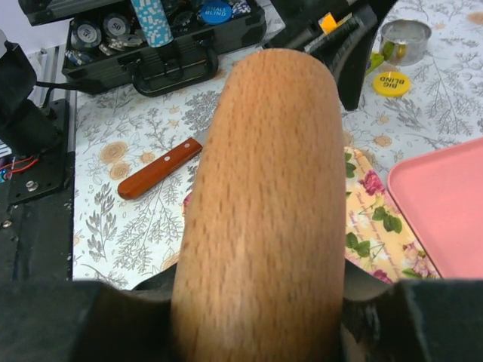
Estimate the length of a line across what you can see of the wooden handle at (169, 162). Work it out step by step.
Actual size ≈ 11.5 cm
Opposite edges: (120, 196), (199, 143)
Size in pixels = √((199 - 120)² + (196 - 143)²) = 95 px
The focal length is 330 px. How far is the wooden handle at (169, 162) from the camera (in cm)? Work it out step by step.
Depth = focal length · actual size / size in pixels = 330 · 11.5 / 95 = 39.9 cm
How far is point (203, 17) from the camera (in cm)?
52.0
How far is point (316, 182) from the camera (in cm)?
6.8
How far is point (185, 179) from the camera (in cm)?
40.5
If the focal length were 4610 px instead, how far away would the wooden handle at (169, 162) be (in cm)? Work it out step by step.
Depth = focal length · actual size / size in pixels = 4610 · 11.5 / 95 = 558.1 cm
